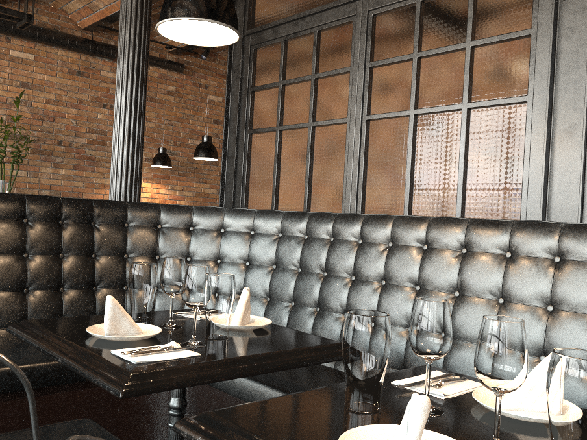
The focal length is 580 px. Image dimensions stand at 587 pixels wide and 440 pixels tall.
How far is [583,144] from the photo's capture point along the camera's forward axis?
2390mm

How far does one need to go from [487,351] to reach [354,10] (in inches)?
109

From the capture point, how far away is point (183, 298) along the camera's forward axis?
1.73m

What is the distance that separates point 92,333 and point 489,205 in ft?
6.15

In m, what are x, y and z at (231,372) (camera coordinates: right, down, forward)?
(-0.17, 0.42, 1.57)

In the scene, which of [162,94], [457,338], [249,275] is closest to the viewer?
[457,338]

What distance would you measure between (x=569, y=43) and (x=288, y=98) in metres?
1.79

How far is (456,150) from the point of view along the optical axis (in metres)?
2.87

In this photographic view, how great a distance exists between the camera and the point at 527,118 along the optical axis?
2.60m

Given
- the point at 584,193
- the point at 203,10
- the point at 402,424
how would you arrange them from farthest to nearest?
1. the point at 584,193
2. the point at 203,10
3. the point at 402,424

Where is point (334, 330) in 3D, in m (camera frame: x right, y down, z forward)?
(0.19, 0.51, 2.66)

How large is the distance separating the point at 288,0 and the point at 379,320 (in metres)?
3.13

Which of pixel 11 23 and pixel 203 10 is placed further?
pixel 11 23

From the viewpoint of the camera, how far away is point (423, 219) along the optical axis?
248 cm

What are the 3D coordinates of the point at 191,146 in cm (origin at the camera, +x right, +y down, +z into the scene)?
(-154, -111, 867)

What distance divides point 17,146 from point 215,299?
5963 millimetres

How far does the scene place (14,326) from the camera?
6.41 ft

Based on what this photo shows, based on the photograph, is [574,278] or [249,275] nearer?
[574,278]

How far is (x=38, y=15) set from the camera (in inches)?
279

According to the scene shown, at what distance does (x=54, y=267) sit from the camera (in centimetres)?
289

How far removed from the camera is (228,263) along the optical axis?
3178mm

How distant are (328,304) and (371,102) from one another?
123 centimetres

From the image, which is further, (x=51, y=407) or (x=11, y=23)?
(x=11, y=23)
